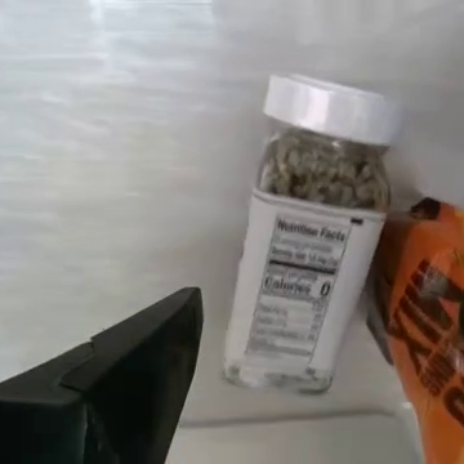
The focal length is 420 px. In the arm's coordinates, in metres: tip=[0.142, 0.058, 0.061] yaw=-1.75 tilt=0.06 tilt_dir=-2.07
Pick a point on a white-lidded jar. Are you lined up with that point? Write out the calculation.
White-lidded jar: at (309, 284)
Spot straight below the gripper: (323, 265)
Error right in the picture ≈ -0.004 m
Error up in the picture ≈ -0.007 m
Picture right, in the arm's axes = (cos(yaw), sin(yaw)) = (cos(-1.75), sin(-1.75)) = (-0.178, -0.984)
Picture up, in the arm's axes = (-sin(yaw), cos(yaw)) = (0.984, -0.178)
Move = error right × picture right + error up × picture up = -0.004 × (-0.178, -0.984) + (-0.007) × (0.984, -0.178) = (-0.006, 0.005) m
Goal = tip + move = (0.142, 0.058) + (-0.006, 0.005) = (0.136, 0.063) m
Length of the move = √((-0.006)² + 0.005²) = 0.008 m
Lined up (within 0.02 m)? 0.008 < 0.02, so yes
